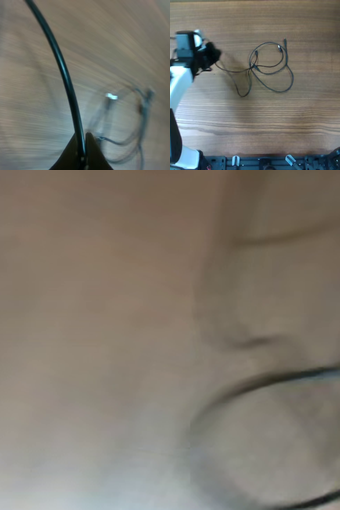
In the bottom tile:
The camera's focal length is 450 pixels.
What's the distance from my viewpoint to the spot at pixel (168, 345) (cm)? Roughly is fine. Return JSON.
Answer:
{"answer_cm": 27}
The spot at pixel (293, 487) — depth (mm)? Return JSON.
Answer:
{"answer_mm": 247}
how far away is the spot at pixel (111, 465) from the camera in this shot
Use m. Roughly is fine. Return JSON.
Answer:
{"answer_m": 0.28}
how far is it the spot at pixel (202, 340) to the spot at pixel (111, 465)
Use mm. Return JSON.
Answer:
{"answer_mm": 97}
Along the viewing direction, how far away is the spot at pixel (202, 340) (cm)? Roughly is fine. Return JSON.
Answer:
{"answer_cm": 26}
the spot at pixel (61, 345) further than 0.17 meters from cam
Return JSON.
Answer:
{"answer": true}
